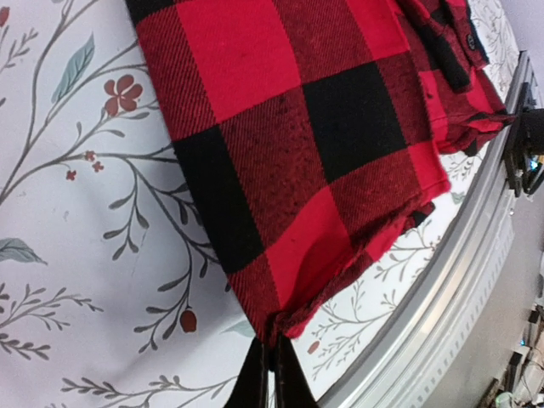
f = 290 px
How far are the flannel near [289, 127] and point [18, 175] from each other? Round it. 10 cm
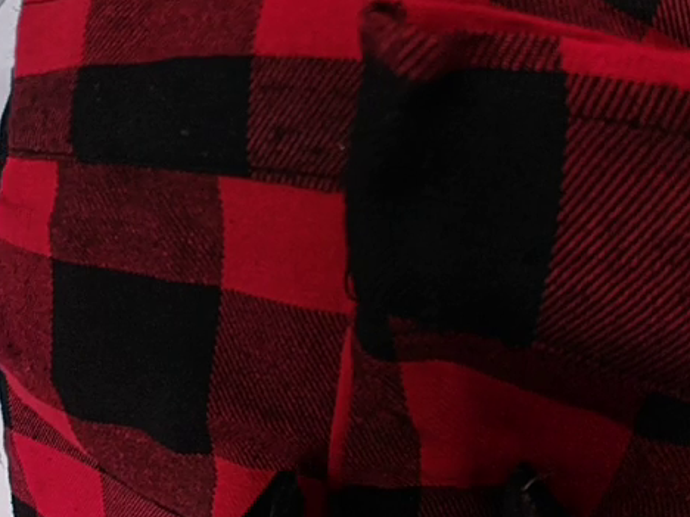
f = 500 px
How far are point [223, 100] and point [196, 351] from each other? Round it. 5 cm
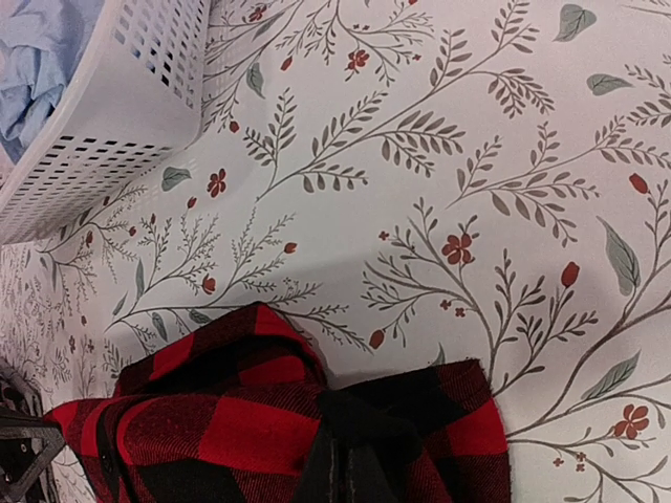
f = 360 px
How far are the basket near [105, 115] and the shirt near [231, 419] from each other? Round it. 15 cm
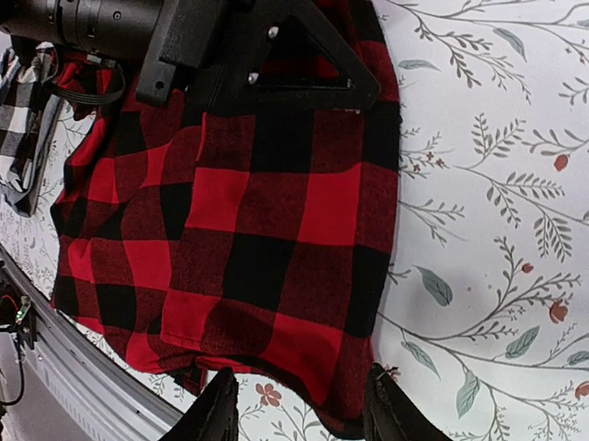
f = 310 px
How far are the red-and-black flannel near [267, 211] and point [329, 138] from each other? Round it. 5 cm
